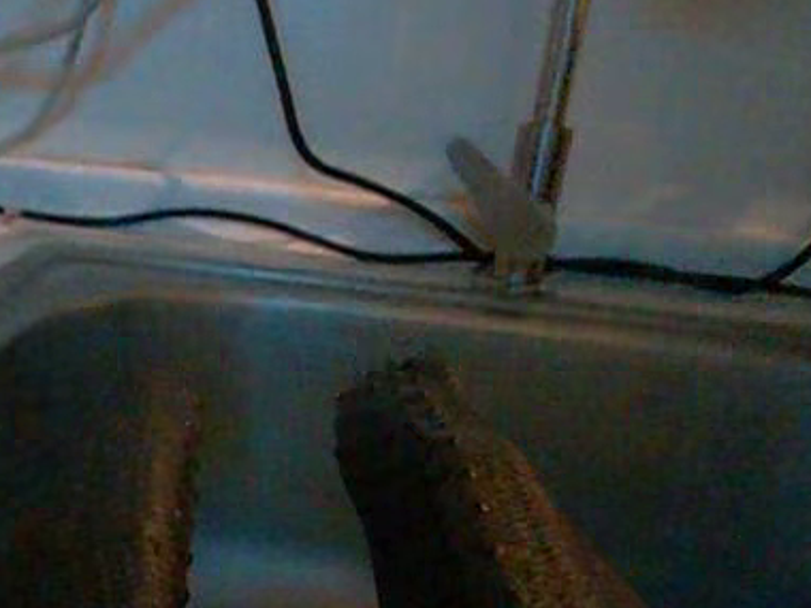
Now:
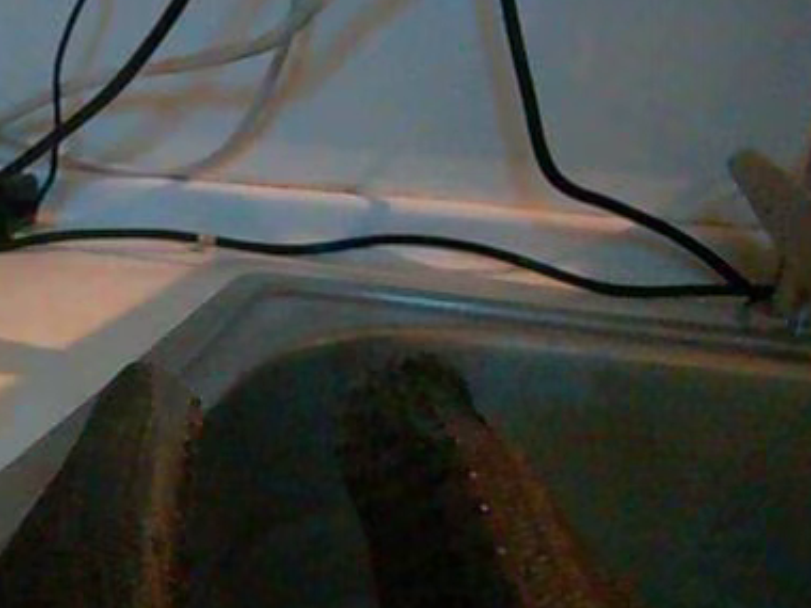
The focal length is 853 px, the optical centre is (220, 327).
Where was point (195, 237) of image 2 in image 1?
[1, 210]
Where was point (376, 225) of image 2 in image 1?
[170, 199]
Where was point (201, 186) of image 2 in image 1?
[10, 162]
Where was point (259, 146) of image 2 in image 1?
[62, 125]
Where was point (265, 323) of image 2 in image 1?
[52, 285]
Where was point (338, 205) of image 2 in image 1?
[136, 181]
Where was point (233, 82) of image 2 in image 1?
[36, 64]
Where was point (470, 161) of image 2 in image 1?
[251, 141]
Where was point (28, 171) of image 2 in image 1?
out of view
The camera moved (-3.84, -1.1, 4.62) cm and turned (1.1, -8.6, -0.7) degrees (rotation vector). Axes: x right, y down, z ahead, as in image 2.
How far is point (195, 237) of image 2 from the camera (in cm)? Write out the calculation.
Same point in image 1: (1, 210)
Lens distortion: small
Corrected for the turn = (1, 210) rotated by (-1.1, 8.6, 0.7) degrees = (135, 228)
Parallax in x = 135 − 195 = -60 px
Pixels from centre = 135 − 220 = -85 px
Depth = (focal length × move right − pixels from centre × move ahead) / parallax = (853 × (-3.84) − (-85) × 4.62) / (-60) = (-3275.52 − (-392.7)) / (-60) = -2882.82 / (-60) = 48.0 cm
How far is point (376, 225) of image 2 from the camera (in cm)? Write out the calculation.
Same point in image 1: (170, 199)
Lens distortion: small
Corrected for the turn = (170, 199) rotated by (-1.1, 8.6, 0.7) degrees = (300, 216)
Parallax in x = 300 − 376 = -76 px
Pixels from centre = 300 − 220 = 80 px
Depth = (focal length × move right − pixels from centre × move ahead) / parallax = (853 × (-3.84) − 80 × 4.62) / (-76) = (-3275.52 − 369.6) / (-76) = -3645.12 / (-76) = 48.0 cm
